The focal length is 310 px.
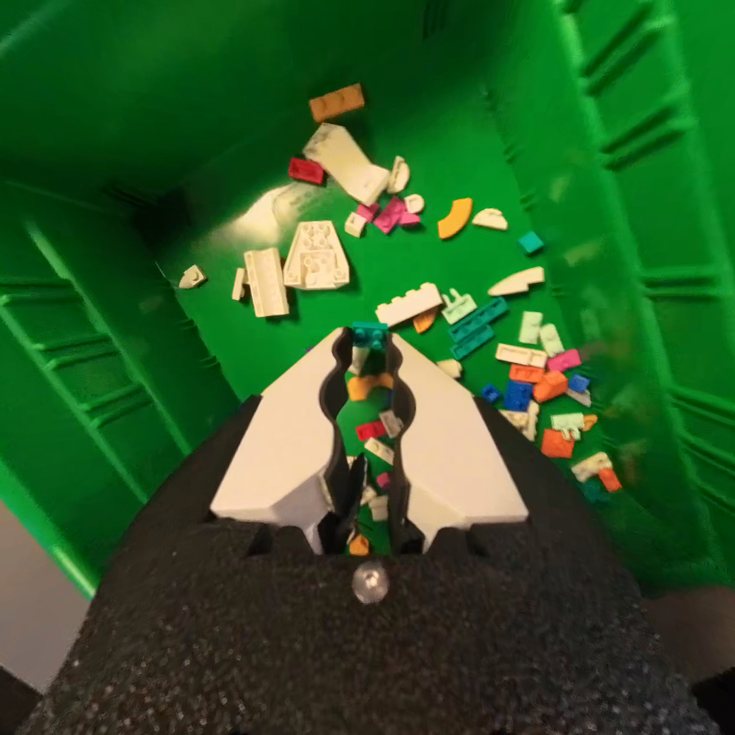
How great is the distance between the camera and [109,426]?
111mm

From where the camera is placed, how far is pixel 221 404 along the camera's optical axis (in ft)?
0.550

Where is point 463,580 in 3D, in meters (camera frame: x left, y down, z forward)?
(-0.016, 0.034, 0.050)

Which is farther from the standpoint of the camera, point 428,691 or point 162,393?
point 162,393

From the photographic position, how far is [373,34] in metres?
0.125

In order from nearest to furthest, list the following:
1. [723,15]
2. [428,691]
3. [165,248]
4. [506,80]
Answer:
[428,691], [723,15], [506,80], [165,248]

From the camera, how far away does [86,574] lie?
0.091 meters

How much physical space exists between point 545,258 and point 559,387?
0.067 metres

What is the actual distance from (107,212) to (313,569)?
18.5 centimetres

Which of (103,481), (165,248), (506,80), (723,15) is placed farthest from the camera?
(165,248)

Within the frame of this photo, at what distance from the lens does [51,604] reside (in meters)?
0.232

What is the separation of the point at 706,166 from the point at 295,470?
12.9 centimetres

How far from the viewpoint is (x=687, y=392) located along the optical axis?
0.373 ft

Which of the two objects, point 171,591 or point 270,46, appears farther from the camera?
point 270,46

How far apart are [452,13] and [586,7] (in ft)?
0.223

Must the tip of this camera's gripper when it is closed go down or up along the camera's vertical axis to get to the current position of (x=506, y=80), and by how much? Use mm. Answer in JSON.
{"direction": "up", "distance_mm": 103}

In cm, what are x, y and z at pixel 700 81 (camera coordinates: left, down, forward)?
(-7.9, -6.8, 7.3)

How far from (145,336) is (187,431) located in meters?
0.047

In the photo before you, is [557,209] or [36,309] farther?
[557,209]

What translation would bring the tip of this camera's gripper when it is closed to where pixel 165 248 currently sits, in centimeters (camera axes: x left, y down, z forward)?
(10.7, -4.8, 1.1)

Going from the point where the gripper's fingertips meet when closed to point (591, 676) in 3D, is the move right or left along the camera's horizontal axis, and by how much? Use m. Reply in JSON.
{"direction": "right", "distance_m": 0.029}

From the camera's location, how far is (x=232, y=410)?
0.569 ft

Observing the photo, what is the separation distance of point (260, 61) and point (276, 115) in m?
0.029

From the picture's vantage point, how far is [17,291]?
10.2 cm

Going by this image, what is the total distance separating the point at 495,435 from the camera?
82 millimetres

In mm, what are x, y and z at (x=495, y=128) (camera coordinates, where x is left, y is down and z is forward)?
(-60, -112, 144)

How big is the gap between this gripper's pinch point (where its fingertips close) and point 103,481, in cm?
11.5
